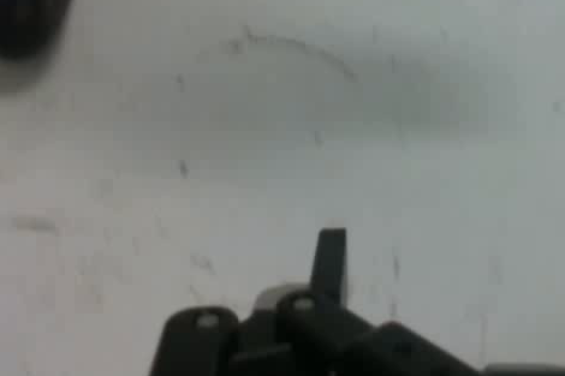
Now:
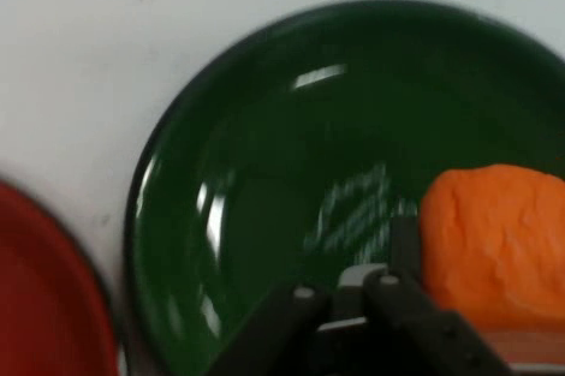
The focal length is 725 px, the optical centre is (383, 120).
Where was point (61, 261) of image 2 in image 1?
out of view
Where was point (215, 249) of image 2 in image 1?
out of view
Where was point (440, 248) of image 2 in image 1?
out of view
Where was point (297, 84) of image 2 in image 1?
out of view
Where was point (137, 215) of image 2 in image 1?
out of view
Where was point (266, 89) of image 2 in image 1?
out of view
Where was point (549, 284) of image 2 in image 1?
out of view
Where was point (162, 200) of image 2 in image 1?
out of view
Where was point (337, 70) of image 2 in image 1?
out of view
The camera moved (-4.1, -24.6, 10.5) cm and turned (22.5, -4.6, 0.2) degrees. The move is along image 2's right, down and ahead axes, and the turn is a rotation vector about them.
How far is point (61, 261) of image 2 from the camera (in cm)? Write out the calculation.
Same point in image 1: out of view, so can't triangulate
Depth by eye ≈ 29.3 cm
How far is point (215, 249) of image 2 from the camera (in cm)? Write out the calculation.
Same point in image 1: out of view, so can't triangulate
Depth by eye ≈ 31.4 cm
